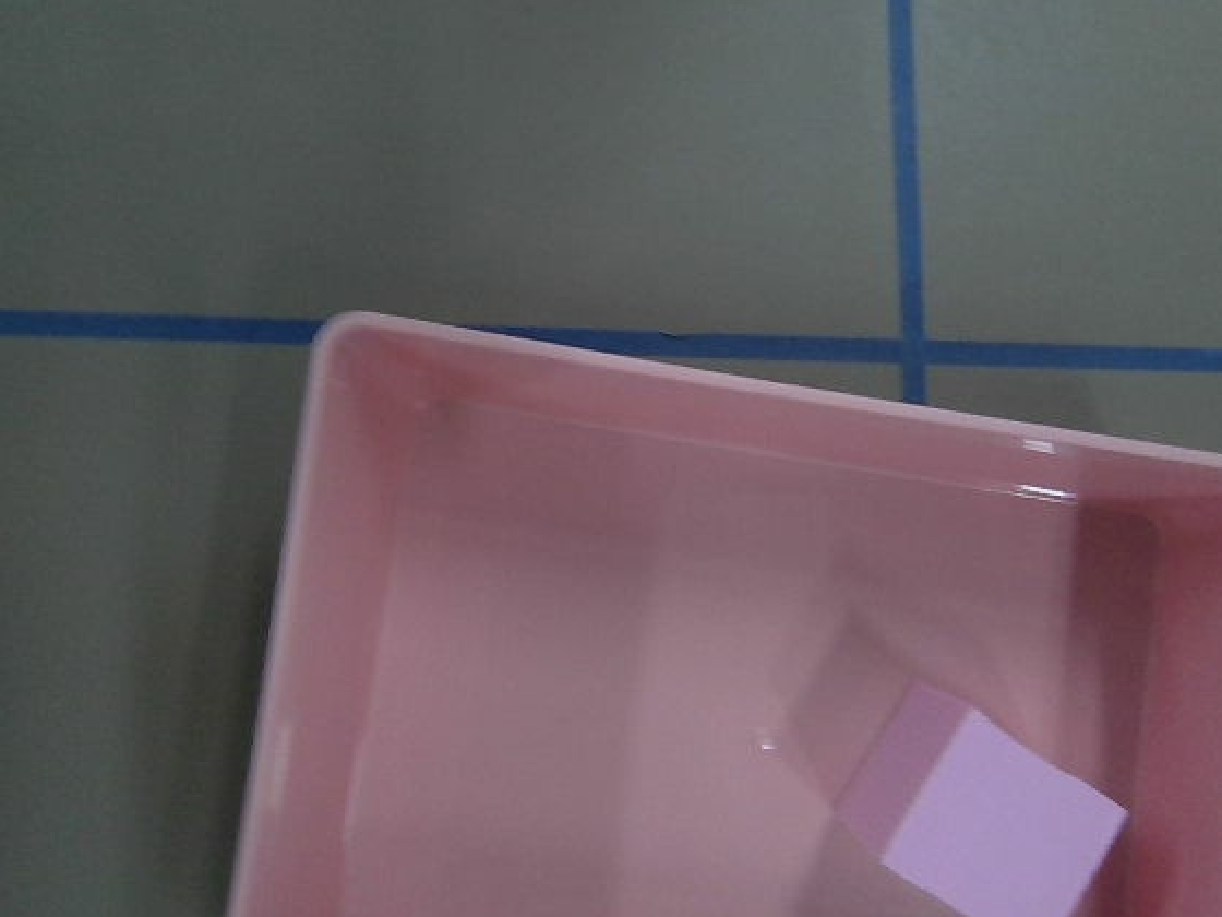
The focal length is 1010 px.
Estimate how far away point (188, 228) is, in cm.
42.1
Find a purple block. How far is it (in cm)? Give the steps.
Position in the image: (952, 802)
Edges: (932, 893), (1028, 749)
Span in the image = sqrt((1028 - 932)**2 + (893 - 749)**2) = 173 px
Real span ~ 6.1 cm
Depth = focal length * real span / span in the image = 1010 * 6.1 / 173 = 35.6 cm
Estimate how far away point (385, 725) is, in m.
0.399
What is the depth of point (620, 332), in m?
0.421
